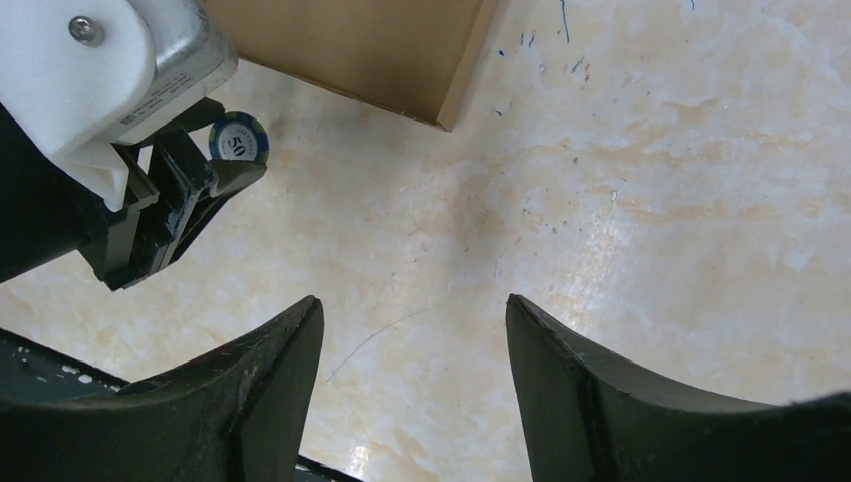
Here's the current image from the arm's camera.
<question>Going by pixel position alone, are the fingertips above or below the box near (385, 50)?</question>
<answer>Below.</answer>
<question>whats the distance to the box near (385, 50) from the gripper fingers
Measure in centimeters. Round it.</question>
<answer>18</answer>
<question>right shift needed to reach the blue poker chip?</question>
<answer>No.</answer>
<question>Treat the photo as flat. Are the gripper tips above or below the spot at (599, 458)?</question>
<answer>Above.</answer>
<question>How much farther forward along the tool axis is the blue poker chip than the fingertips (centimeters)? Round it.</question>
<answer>13</answer>
